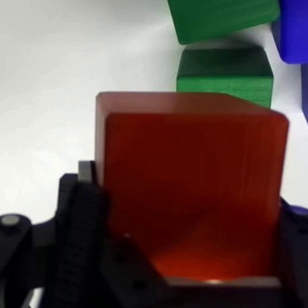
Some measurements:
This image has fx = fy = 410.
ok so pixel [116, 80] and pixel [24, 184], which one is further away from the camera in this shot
pixel [24, 184]

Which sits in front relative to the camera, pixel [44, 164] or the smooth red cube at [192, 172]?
smooth red cube at [192, 172]

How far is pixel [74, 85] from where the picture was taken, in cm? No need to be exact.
30

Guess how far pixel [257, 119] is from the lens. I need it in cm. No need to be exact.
12

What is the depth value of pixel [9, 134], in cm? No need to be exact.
33

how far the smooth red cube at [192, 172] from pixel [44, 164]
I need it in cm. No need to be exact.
24

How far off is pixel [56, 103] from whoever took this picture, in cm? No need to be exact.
31

